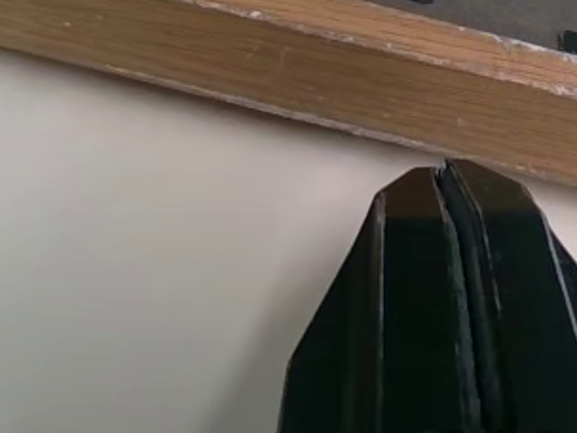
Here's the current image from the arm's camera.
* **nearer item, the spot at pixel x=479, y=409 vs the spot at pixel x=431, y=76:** The spot at pixel x=479, y=409
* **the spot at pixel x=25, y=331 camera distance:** 10.6 centimetres
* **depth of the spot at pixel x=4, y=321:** 10.6 centimetres
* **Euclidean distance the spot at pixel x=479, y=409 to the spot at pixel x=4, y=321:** 7.0 centimetres
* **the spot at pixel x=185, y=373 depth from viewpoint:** 10.4 centimetres
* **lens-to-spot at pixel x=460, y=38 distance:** 11.2 centimetres
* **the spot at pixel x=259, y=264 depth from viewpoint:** 11.4 centimetres
